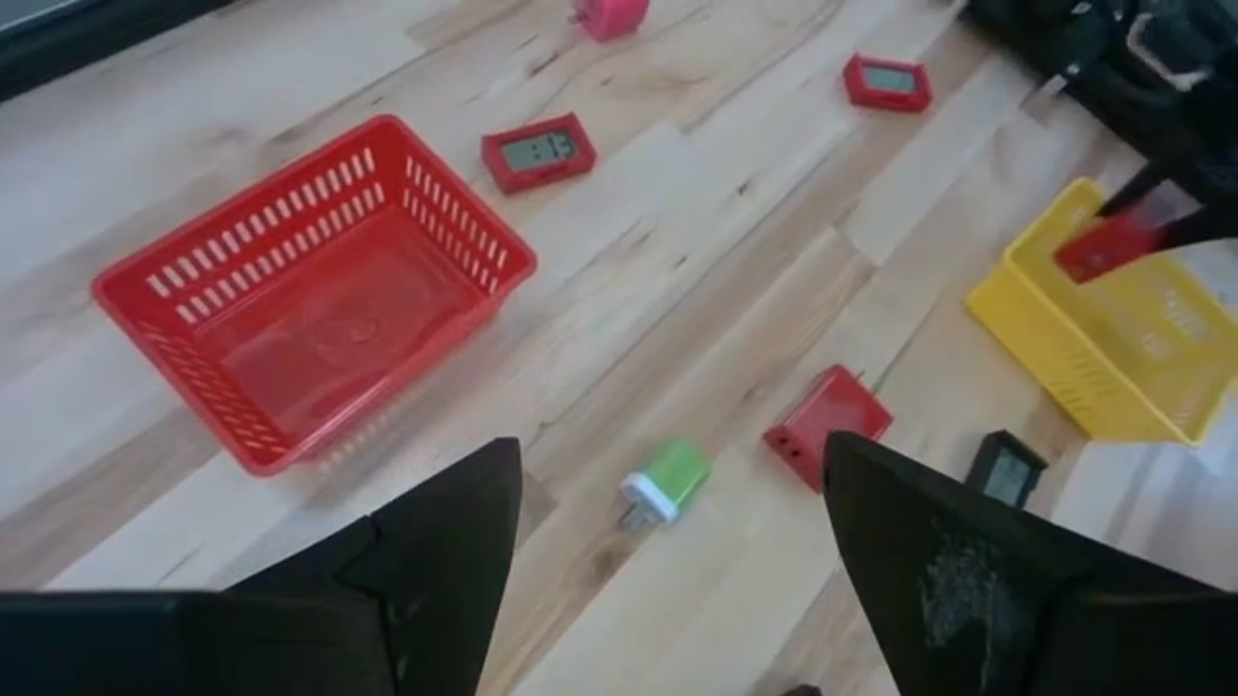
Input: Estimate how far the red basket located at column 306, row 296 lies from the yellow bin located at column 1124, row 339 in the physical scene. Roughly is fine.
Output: 21 inches
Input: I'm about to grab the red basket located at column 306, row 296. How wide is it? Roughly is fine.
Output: 6 inches
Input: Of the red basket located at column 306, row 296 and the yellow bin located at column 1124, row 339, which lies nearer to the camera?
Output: the red basket
